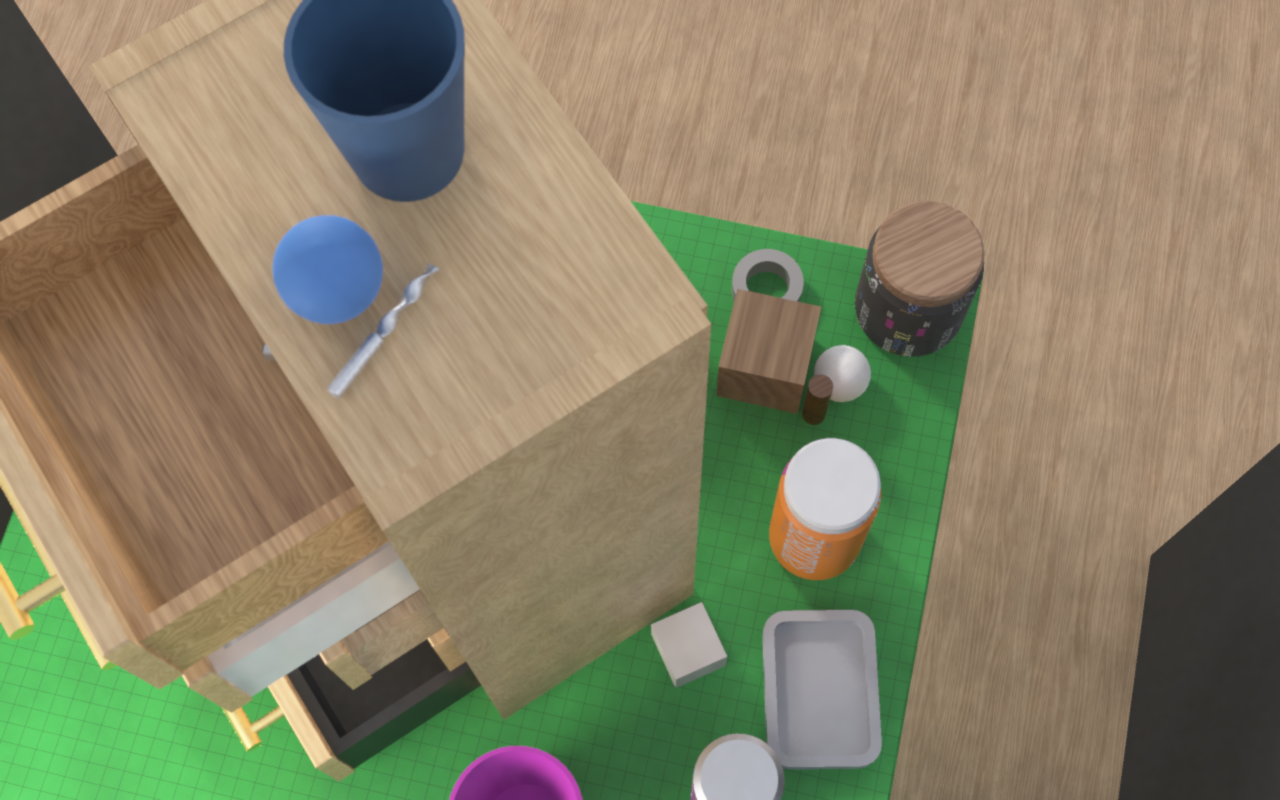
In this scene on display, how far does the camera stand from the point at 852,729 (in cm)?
107.5

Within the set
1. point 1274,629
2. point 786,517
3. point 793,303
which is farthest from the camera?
point 1274,629

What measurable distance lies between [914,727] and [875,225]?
0.58m

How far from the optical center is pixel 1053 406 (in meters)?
1.81

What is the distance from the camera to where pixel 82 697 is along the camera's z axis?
3.587 ft

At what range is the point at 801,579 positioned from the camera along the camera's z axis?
43.80 inches

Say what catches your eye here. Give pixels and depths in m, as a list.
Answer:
- cup [384,79]: 0.666 m
- jar [824,508]: 0.994 m

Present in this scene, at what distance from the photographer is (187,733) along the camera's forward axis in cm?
108.4

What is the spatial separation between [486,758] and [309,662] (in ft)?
0.51

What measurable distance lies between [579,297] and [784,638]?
19.70 inches

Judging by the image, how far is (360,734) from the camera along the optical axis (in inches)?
39.53

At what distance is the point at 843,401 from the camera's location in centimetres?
113.9

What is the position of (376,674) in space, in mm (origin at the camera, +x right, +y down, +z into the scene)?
(-176, 183, 1077)

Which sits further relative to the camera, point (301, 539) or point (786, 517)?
point (786, 517)

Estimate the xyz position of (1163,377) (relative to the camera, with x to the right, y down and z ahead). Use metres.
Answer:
(0.590, -0.025, 1.822)

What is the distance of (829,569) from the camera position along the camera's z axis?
108.0 cm

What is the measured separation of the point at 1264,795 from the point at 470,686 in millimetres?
623

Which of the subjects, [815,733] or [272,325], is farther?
[815,733]
